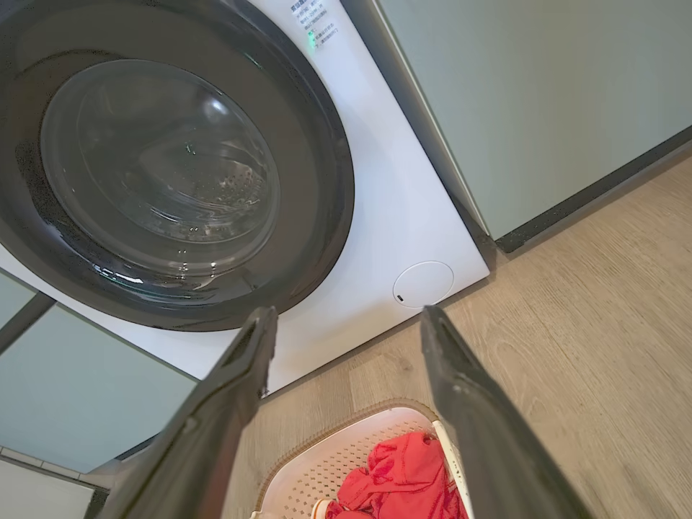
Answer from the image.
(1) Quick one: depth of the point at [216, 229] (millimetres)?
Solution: 543
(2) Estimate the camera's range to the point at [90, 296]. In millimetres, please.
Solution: 533
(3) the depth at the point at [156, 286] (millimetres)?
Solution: 564
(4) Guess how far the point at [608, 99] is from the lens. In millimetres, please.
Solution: 499
